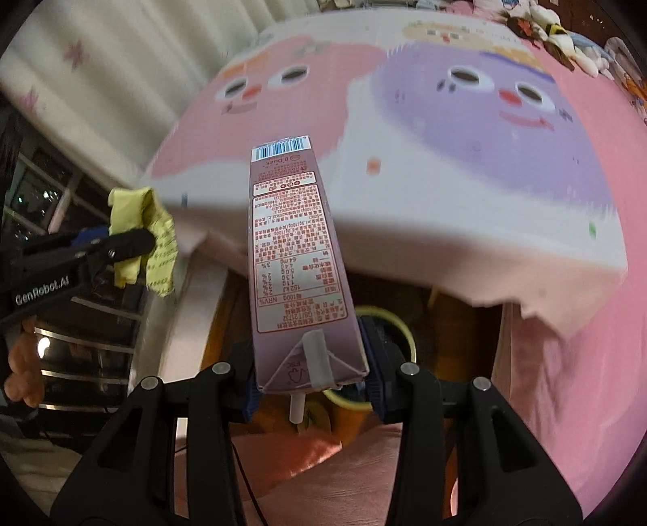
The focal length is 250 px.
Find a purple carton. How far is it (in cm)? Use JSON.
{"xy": [304, 324], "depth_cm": 8.4}
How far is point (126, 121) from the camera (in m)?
0.33
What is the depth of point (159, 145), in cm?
40.8
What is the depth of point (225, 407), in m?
0.06
